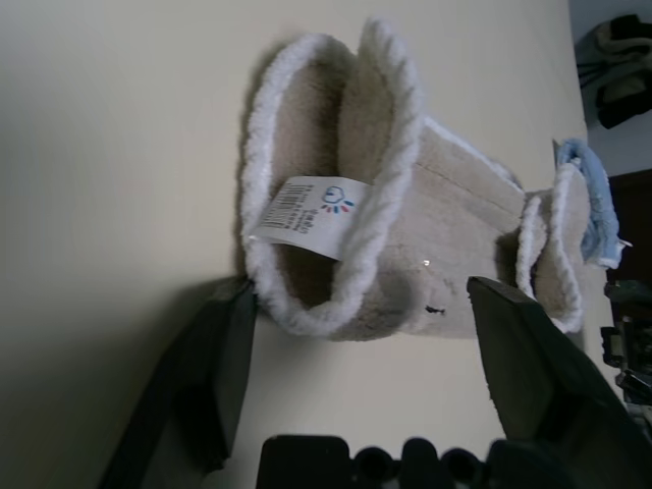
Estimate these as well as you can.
What depth does the camera see the tag at (305,214) at? In inches, please.
Answer: 5.1 inches
Which is the more faraway one, pixel (136,70) or pixel (495,98)?
Answer: pixel (495,98)
How long would a straight line from pixel (136,70) to the tag at (305,214) be? In inches, please.
Answer: 2.5 inches
